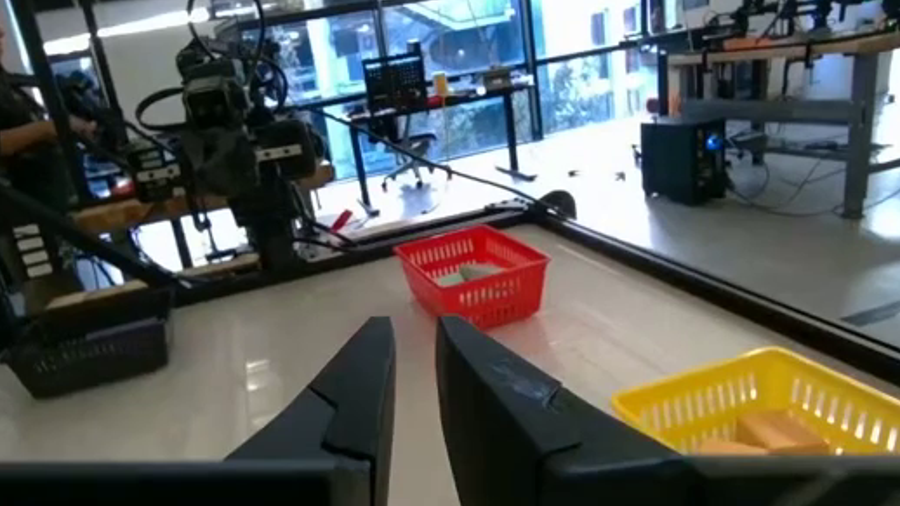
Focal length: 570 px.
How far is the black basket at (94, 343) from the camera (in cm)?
50.7
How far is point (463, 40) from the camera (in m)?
4.35
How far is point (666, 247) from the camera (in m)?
2.70
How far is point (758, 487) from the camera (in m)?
0.04
